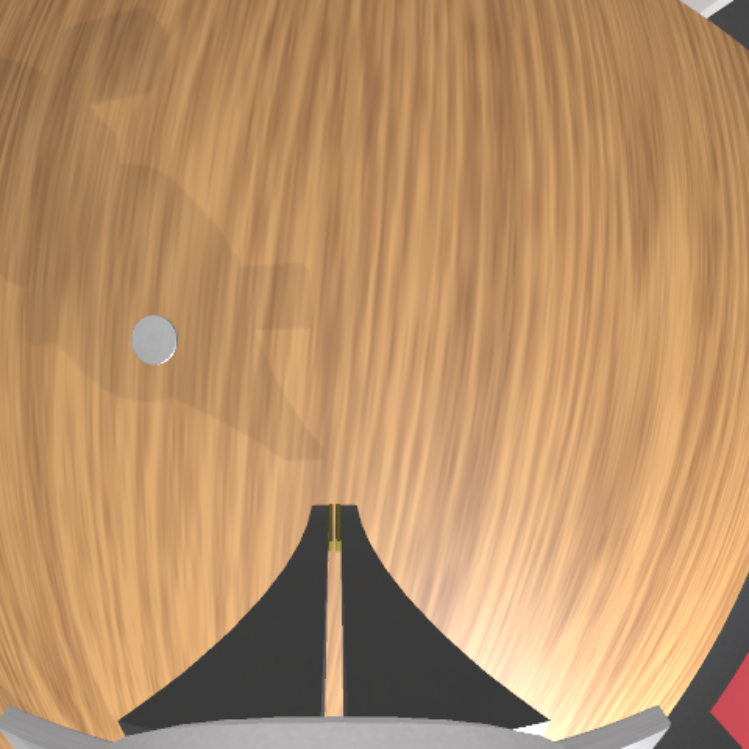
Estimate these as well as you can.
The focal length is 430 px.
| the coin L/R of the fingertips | Left |
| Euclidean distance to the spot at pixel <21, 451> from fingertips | 6.2 in |
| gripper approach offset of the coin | 0.9 in |
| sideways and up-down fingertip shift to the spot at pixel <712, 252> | Right by 8.6 in, then up by 4.6 in |
